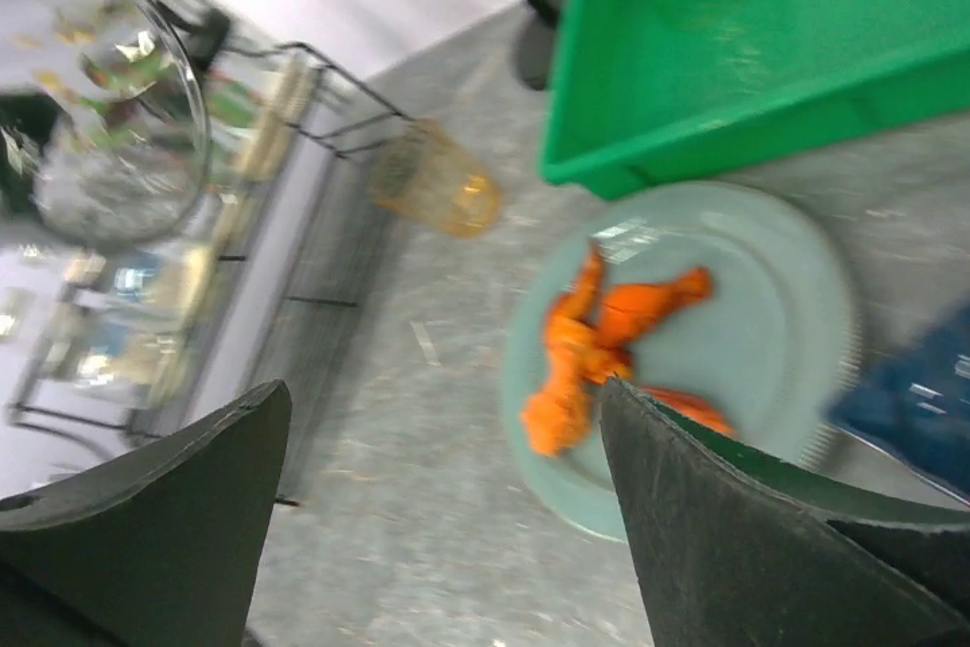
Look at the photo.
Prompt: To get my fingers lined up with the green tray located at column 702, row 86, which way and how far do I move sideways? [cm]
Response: Right by 17.9cm.

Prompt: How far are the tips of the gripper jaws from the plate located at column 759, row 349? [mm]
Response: Approx. 225mm.

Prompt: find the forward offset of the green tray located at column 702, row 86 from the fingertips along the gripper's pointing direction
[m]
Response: Approx. 0.301m.

